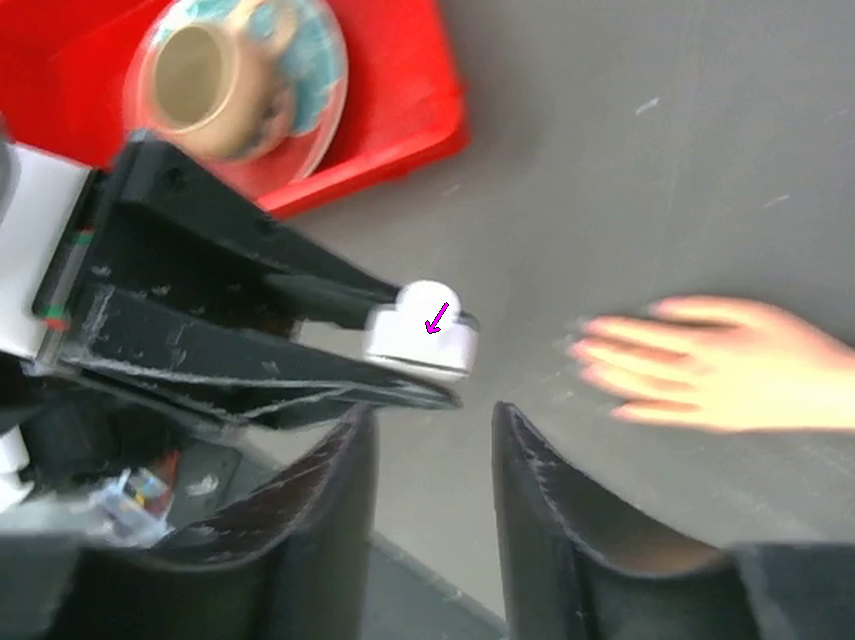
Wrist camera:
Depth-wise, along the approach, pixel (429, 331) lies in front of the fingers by 5 centimetres.
